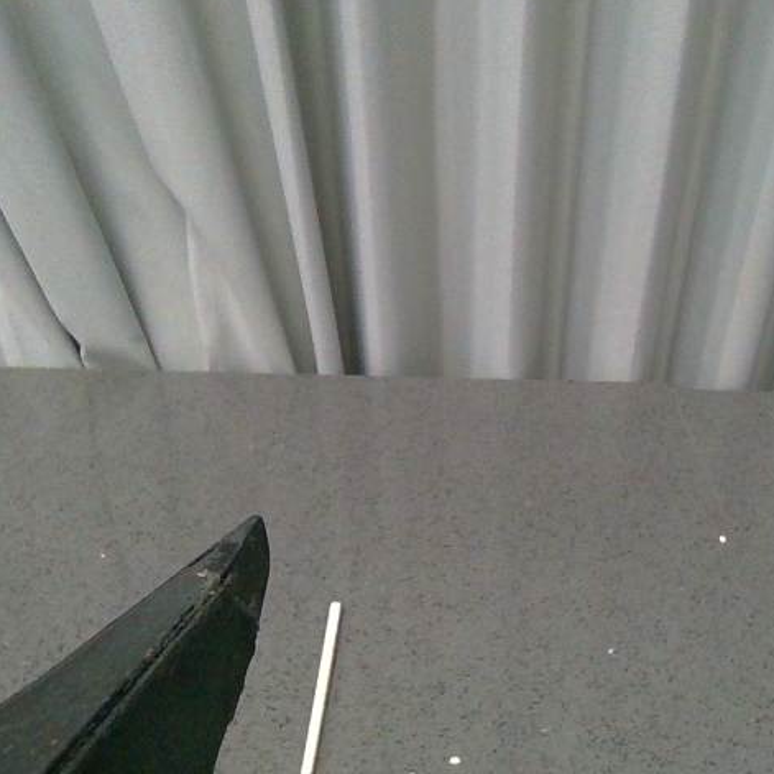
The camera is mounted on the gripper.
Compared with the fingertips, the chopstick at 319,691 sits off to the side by 98 millimeters left.
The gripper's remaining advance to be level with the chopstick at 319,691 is 167 millimeters.
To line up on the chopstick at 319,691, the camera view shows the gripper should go down.
